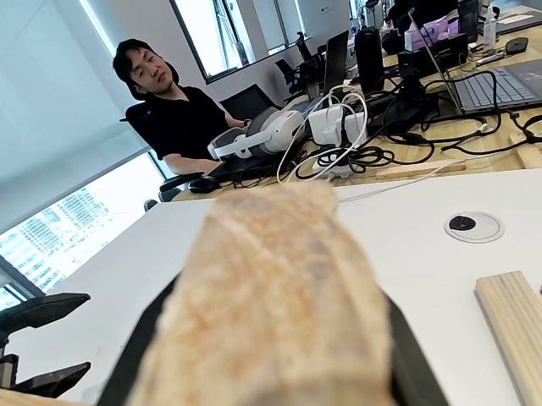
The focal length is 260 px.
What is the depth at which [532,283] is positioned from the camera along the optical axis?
215mm

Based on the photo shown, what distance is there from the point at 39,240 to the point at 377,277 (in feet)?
5.777

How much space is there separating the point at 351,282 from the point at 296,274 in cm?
1.7

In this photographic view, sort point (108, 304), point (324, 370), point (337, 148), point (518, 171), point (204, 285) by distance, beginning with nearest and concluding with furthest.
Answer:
point (324, 370) < point (204, 285) < point (518, 171) < point (108, 304) < point (337, 148)

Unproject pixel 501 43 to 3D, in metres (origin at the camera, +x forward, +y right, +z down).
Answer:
(0.738, 0.680, -0.512)

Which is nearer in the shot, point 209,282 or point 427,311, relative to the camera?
point 209,282

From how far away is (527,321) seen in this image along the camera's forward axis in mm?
180

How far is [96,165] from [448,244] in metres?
1.817

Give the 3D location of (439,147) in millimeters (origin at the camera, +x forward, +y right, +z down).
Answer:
(428, 281, -116)

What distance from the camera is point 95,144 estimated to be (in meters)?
1.540

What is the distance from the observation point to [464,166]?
1.202ft

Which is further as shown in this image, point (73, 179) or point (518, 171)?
point (73, 179)

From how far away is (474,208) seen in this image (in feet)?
0.980

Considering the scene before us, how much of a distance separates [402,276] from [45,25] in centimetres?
196.8

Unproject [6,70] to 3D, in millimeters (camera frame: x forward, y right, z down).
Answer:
(1184, -1258, -700)

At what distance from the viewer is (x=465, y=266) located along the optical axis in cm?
25.0

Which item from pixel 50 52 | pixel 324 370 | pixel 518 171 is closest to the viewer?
pixel 324 370

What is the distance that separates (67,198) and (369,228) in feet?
5.726

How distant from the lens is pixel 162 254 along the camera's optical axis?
1.591ft

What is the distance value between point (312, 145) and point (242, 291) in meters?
0.647

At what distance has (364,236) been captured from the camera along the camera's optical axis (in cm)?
32.9

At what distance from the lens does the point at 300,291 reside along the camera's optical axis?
0.076 m

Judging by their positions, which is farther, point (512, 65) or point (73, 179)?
point (73, 179)
